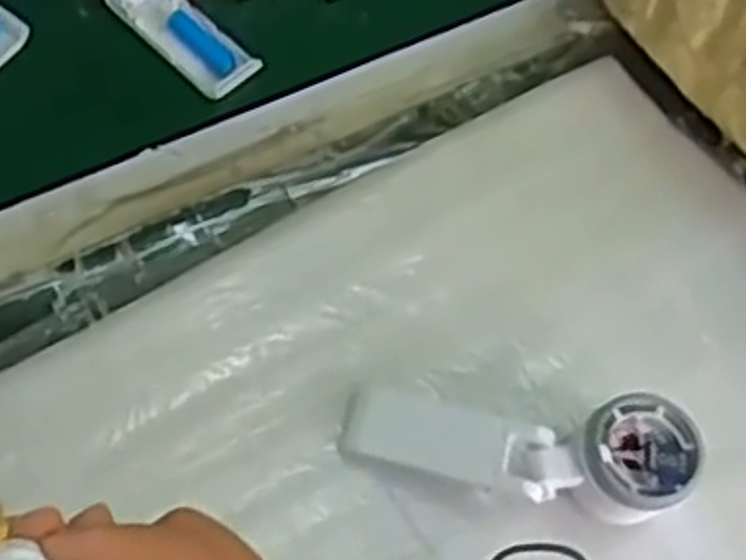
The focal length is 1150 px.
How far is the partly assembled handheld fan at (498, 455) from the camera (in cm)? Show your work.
Endpoints: (342, 451), (703, 460)
Real span ~ 18.8 cm
Span in pixels = sqrt((703 - 342)**2 + (460 - 451)**2) = 361 px
Depth = focal length * real span / span in pixels = 1150 * 18.8 / 361 = 59.9 cm
